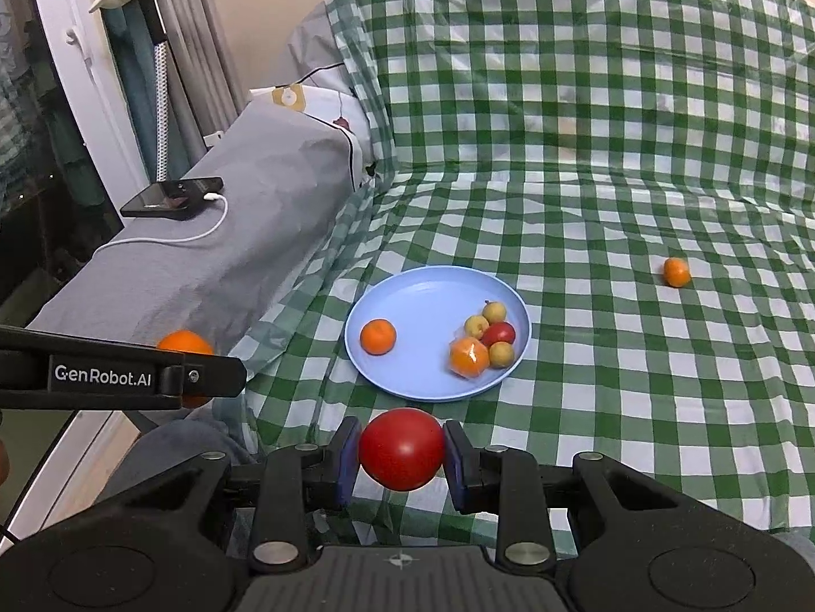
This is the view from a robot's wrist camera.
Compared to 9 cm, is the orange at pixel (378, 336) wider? No.
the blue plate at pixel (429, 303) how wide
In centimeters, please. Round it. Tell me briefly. 19 cm or so.
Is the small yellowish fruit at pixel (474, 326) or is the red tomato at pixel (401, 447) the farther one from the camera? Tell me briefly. It would be the small yellowish fruit.
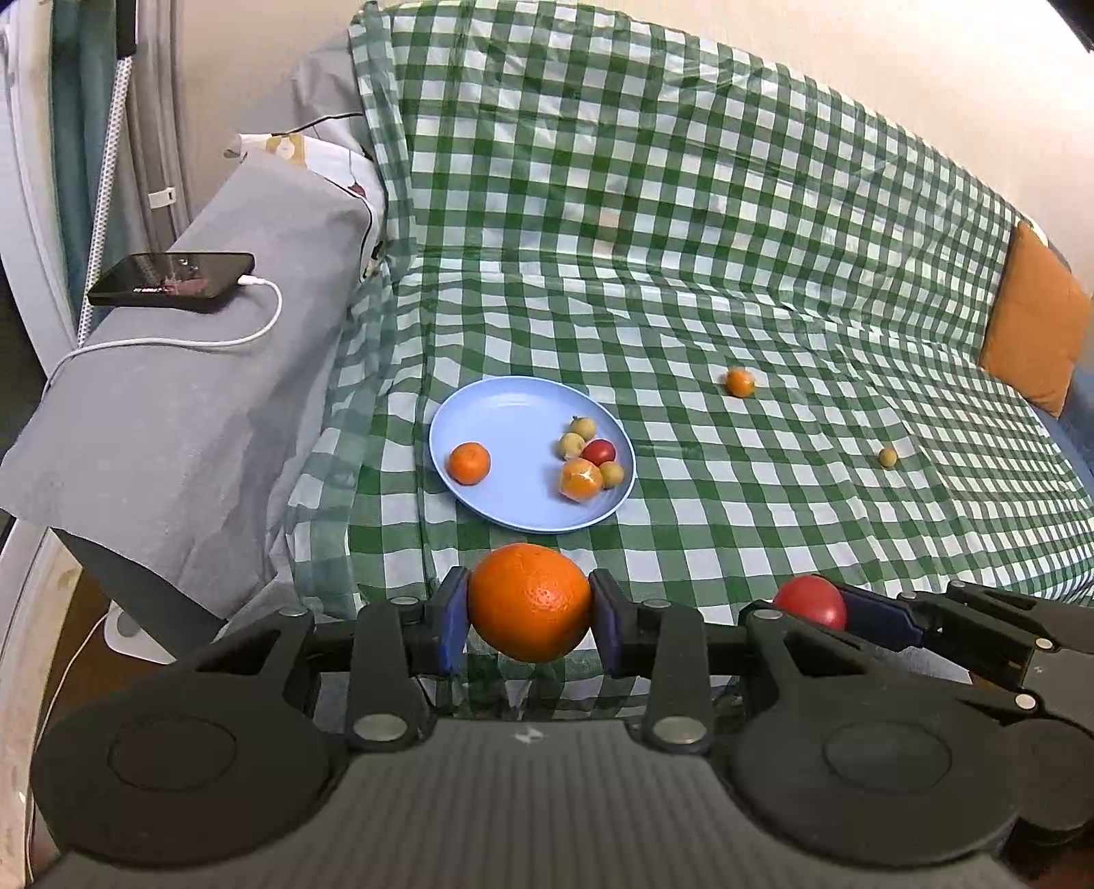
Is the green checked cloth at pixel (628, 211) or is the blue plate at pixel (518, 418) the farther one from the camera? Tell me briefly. It would be the green checked cloth.
